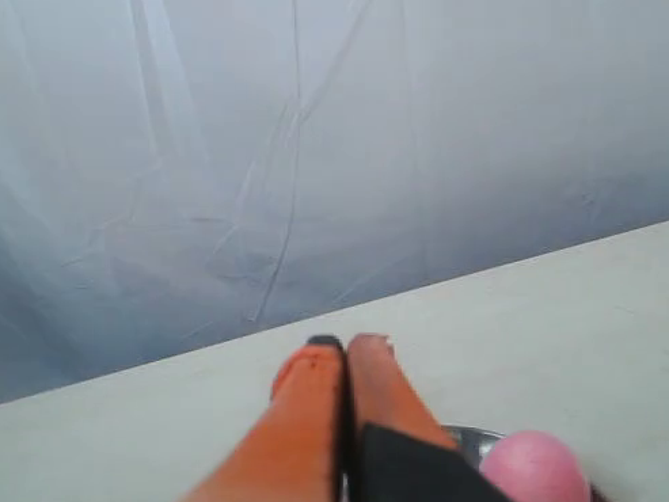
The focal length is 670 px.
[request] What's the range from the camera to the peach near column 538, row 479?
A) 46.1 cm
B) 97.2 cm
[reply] A
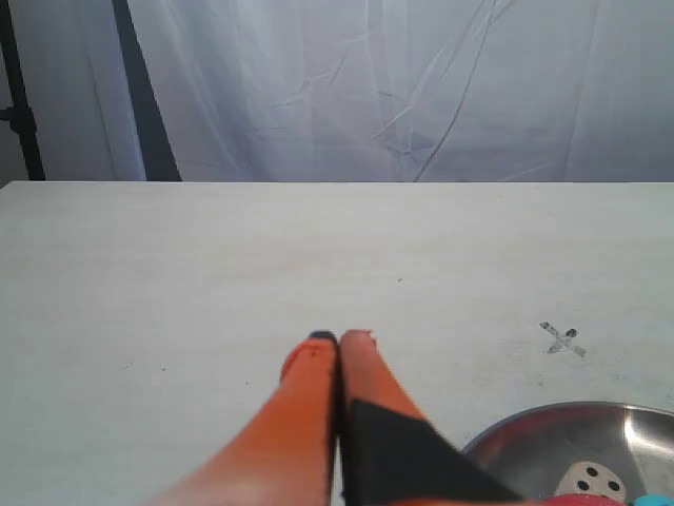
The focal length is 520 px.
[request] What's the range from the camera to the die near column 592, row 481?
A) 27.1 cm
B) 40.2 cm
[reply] A
